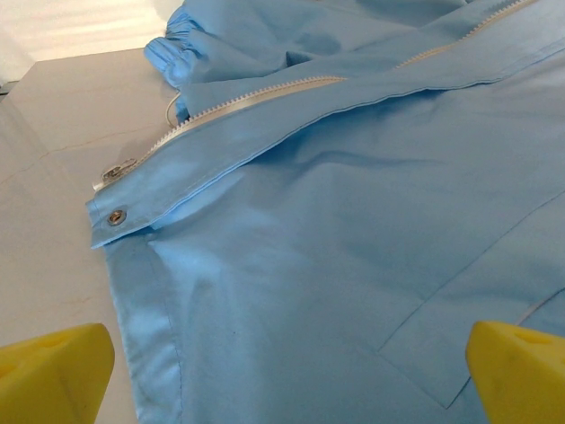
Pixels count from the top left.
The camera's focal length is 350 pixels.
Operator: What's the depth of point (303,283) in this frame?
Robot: Maybe 18.0cm.
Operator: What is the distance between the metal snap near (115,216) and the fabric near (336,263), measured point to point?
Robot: Around 13.5cm, point to point.
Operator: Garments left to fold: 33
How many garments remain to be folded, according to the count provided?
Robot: There are 33 garments left to fold.
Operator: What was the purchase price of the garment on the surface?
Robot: The photo cannot show its price.
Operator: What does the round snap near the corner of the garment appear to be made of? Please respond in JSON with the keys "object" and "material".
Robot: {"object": "snap", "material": "metal"}
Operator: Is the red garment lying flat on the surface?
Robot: The garment is blue, not red.
